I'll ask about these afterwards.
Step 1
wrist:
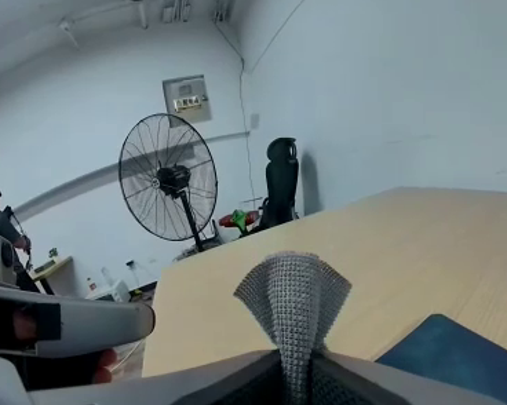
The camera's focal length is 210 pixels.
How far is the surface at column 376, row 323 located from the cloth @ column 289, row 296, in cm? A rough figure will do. 13 cm.
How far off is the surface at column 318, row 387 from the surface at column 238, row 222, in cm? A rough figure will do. 145 cm.
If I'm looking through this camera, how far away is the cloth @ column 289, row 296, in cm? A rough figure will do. 9 cm.
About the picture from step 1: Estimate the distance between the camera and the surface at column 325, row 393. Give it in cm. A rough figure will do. 6 cm.
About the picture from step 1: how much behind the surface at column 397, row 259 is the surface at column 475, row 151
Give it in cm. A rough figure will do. 26 cm.
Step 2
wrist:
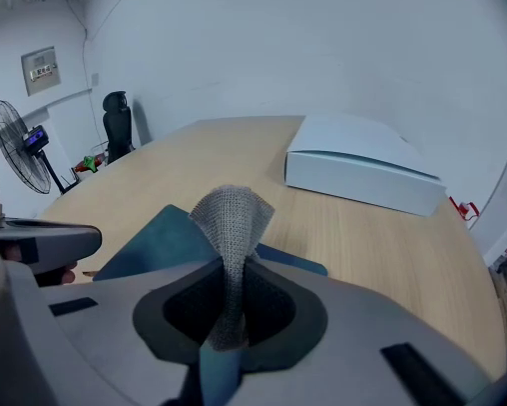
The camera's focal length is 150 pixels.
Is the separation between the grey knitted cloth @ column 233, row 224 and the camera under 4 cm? No.
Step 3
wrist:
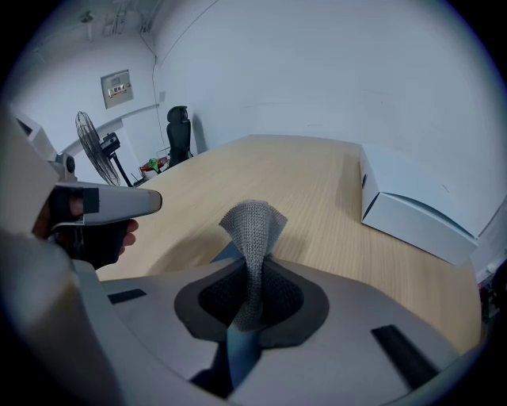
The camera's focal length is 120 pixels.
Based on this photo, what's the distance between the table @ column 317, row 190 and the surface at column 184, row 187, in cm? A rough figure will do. 33 cm.
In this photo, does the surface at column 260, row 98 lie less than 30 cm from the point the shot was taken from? No.
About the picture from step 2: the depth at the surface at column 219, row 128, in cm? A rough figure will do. 61 cm.
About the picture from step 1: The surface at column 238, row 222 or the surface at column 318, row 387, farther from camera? The surface at column 238, row 222.
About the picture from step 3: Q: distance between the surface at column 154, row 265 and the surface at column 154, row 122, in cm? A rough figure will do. 244 cm.
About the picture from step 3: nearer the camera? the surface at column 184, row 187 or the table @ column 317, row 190 The table @ column 317, row 190.
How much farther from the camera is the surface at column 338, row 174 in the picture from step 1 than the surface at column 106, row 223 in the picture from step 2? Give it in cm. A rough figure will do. 113 cm.
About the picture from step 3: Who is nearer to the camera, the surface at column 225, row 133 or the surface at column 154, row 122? The surface at column 225, row 133.
